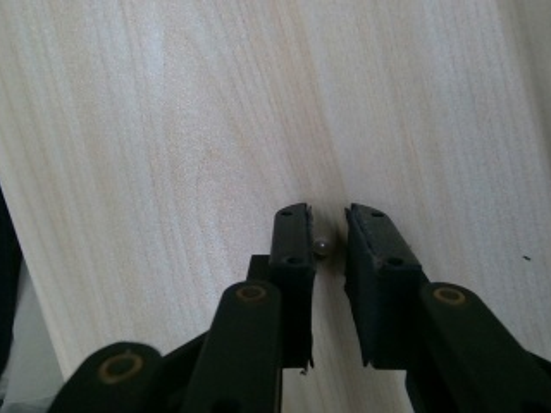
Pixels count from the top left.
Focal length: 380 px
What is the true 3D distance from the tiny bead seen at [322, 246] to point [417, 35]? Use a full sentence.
As the crow flies, the tiny bead seen at [322, 246] to point [417, 35] is 6.5 centimeters.
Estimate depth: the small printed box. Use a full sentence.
I don't see the small printed box anywhere in the frame.
